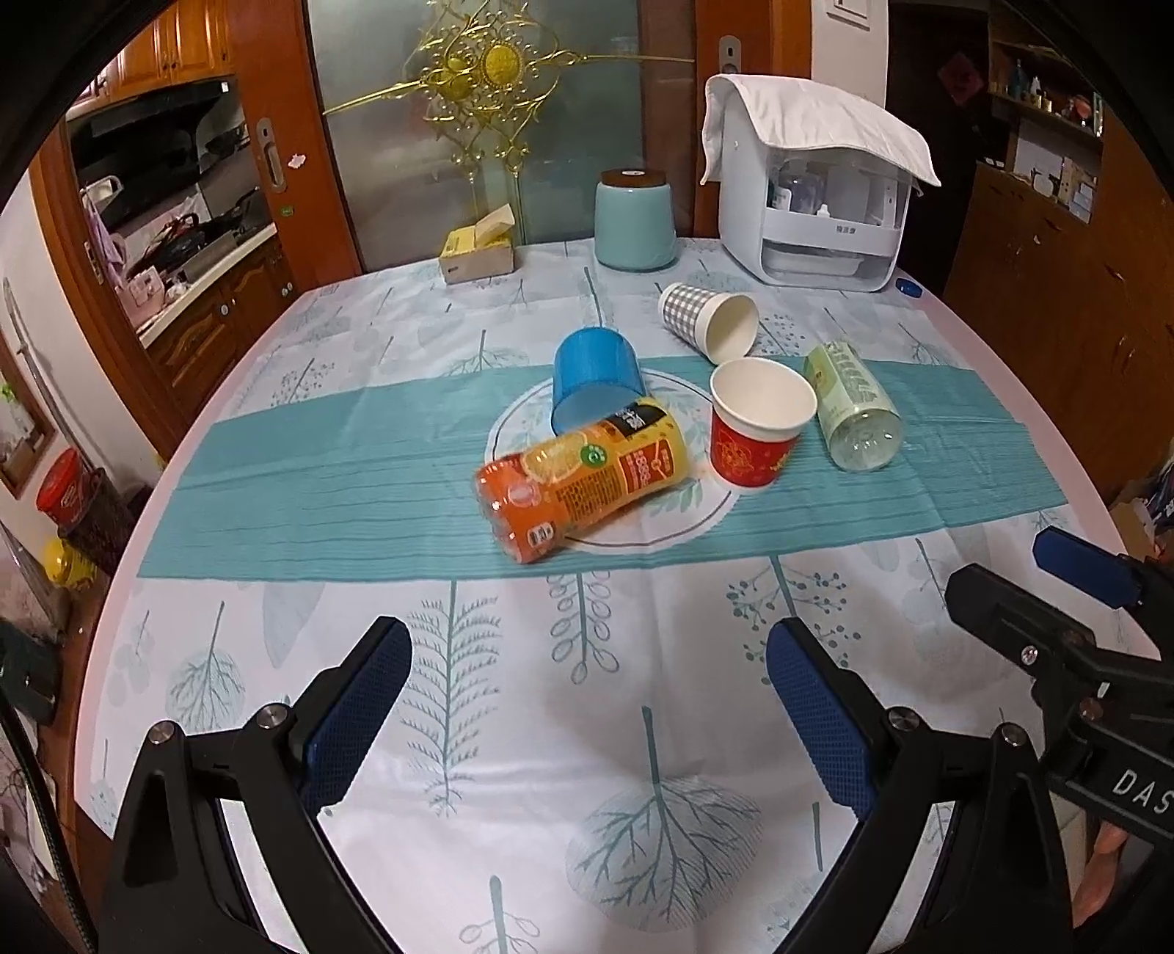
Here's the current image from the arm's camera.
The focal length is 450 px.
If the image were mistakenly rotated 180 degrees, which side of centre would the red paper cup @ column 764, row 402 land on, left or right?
left

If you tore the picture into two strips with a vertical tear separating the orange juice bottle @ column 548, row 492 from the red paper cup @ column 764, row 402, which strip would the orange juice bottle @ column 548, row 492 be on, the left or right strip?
left

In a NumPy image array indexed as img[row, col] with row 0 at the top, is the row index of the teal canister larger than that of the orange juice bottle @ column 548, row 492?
no

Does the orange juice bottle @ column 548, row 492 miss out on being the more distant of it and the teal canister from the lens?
yes

